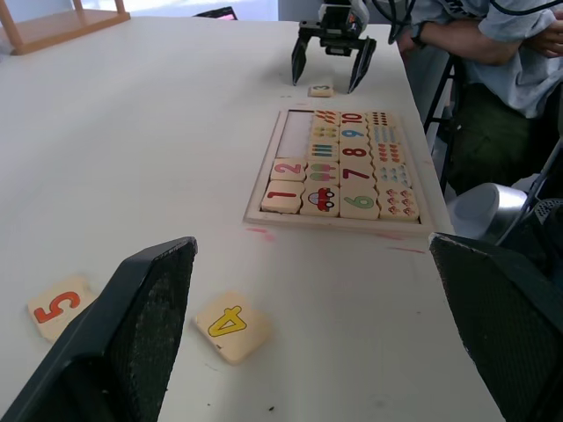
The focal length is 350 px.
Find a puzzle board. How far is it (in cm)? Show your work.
Pixel: (339, 169)
Endpoints: (262, 164), (417, 174)
Apparent span = √((417 − 262)² + (174 − 164)²) = 155 px
True span ≈ 12.9 cm
Depth = focal length × true span / apparent span = 350 × 12.9 / 155 = 29.1 cm
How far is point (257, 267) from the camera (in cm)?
21.3
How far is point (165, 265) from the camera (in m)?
0.08
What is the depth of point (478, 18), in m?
1.01
